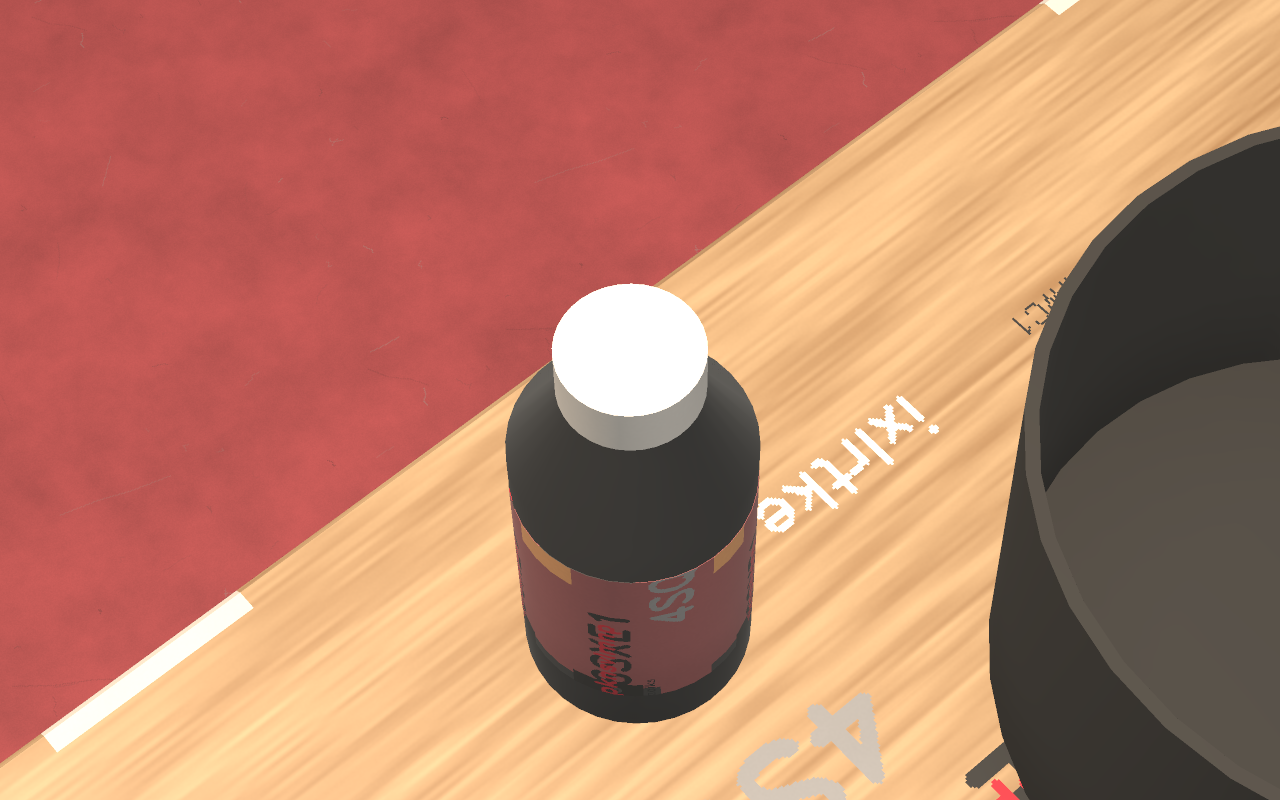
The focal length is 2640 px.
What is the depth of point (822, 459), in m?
0.628
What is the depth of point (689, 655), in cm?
56.9
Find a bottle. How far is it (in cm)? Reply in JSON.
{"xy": [634, 509], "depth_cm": 51.8}
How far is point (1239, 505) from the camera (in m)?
0.615
